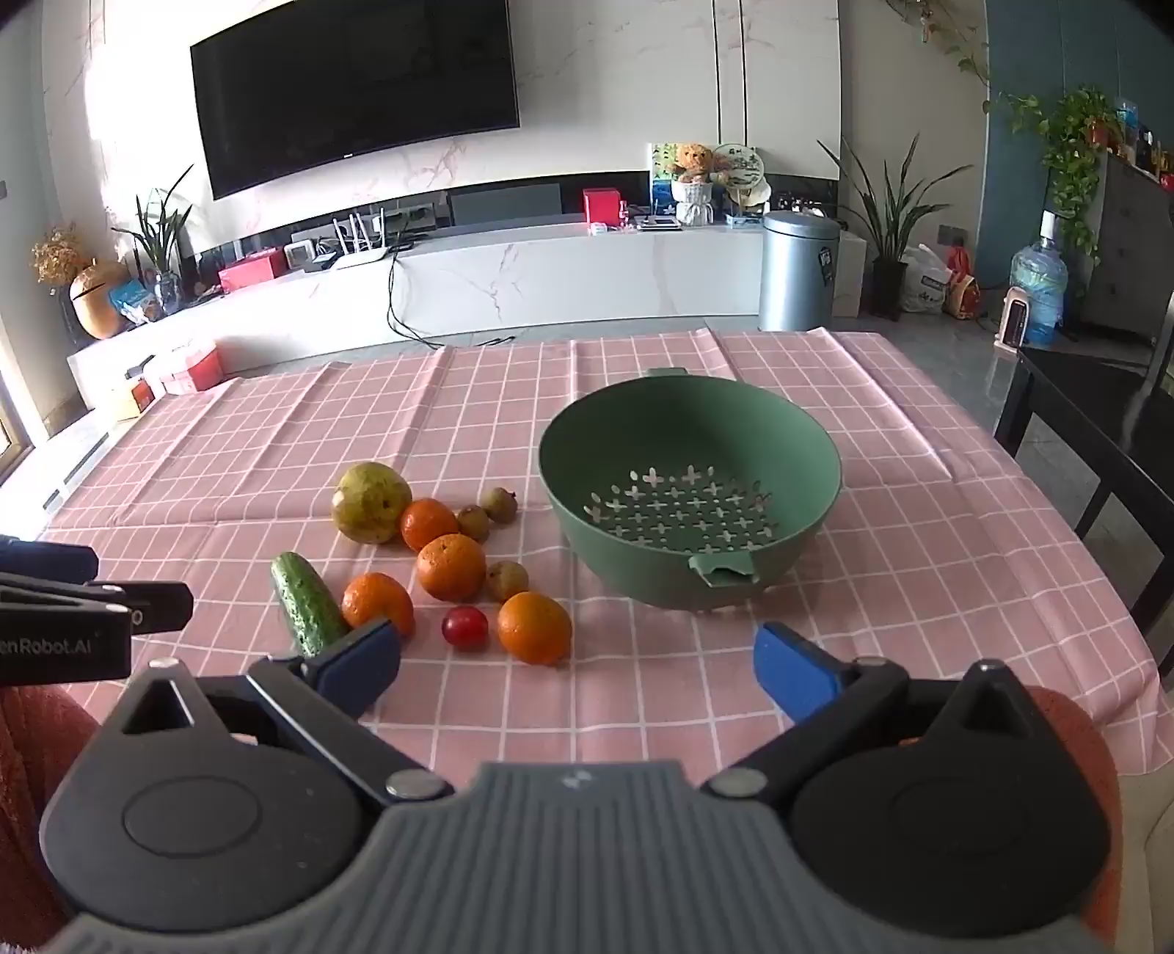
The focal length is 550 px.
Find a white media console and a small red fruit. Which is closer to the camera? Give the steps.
White media console: at (513, 279), depth ≈ 169.6 cm
Small red fruit: at (464, 627), depth ≈ 31.7 cm
Compare the depths: 31.7 < 169.6
Closer: small red fruit
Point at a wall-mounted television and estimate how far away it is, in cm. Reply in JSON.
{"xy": [352, 88], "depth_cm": 134.1}
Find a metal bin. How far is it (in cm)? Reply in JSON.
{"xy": [799, 272], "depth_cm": 145.3}
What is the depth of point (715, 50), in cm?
138.6
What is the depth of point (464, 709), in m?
0.29
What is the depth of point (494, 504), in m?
0.40
